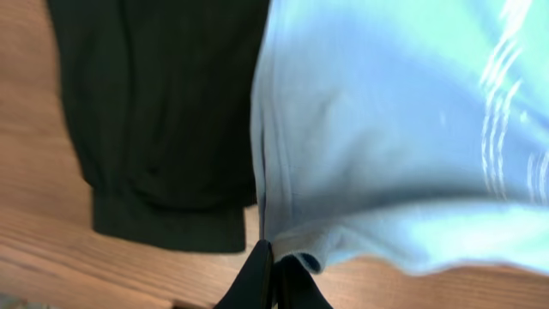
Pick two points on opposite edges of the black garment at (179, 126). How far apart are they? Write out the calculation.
True span ≈ 21.9 cm
Edges: (68, 126), (248, 126)
Span in pixels = 248 - 68 = 180 px
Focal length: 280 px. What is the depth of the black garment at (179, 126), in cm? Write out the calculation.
Depth = focal length * true span / span in pixels = 280 * 21.9 / 180 = 34.1 cm
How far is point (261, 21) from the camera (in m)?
0.287
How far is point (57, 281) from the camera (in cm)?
39.9
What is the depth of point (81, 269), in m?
0.393
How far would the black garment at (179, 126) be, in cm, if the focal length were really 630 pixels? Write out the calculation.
Depth = focal length * true span / span in pixels = 630 * 21.9 / 180 = 76.7 cm
